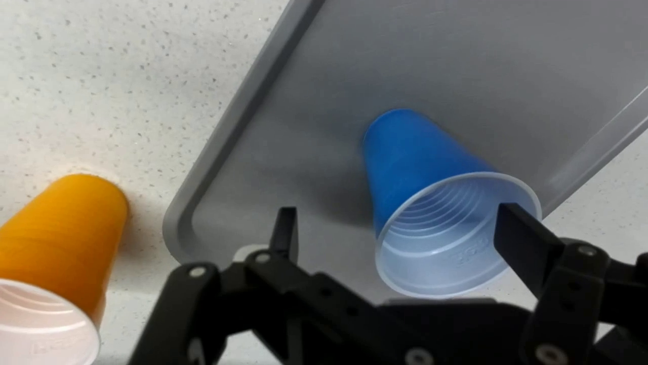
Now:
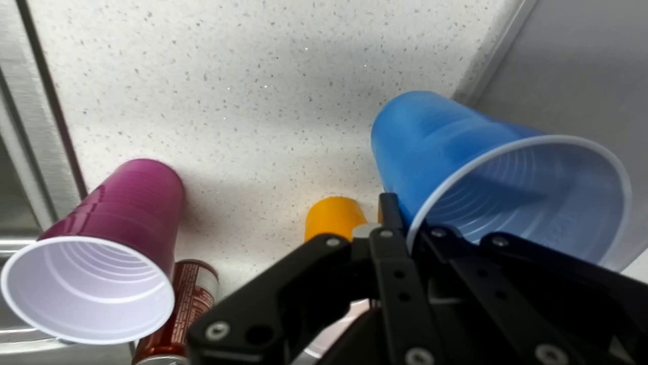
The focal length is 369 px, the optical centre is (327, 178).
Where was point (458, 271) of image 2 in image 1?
on the gripper
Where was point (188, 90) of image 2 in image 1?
out of view
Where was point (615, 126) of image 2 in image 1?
hidden
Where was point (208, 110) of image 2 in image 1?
out of view
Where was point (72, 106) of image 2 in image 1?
out of view
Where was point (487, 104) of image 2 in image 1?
[279, 100]
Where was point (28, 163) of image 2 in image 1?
out of view
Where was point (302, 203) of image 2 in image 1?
[41, 174]
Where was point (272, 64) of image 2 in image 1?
out of view
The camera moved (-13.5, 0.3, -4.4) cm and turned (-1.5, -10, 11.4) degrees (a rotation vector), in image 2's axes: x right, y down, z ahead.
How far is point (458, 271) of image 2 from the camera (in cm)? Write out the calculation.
Same point in image 1: it moves with the camera, so can't triangulate
Depth by eye: about 9.8 cm
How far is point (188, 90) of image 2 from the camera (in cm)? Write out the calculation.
Same point in image 1: out of view, so can't triangulate
Depth by eye: about 28.1 cm
